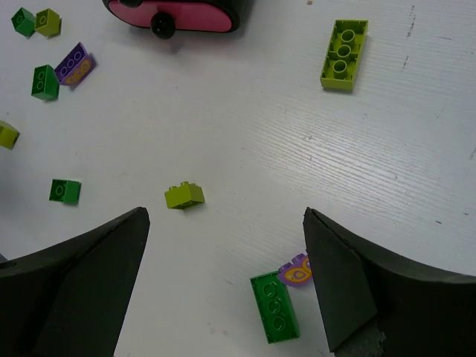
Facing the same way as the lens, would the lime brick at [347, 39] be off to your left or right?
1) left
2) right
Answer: 2
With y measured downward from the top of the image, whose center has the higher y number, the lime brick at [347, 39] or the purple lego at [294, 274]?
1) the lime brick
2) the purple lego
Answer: 2
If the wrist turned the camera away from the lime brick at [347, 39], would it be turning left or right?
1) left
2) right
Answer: 1
